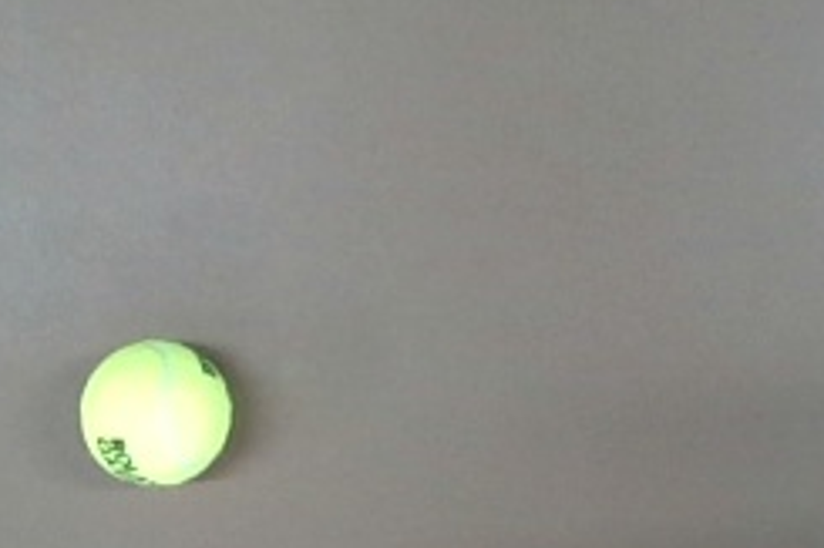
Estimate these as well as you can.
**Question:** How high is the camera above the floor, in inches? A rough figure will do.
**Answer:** It's 25in up.

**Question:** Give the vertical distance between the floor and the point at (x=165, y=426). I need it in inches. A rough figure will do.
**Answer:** Its height is 2in.

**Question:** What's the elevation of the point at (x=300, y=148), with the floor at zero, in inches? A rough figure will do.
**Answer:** Its height is 0in.

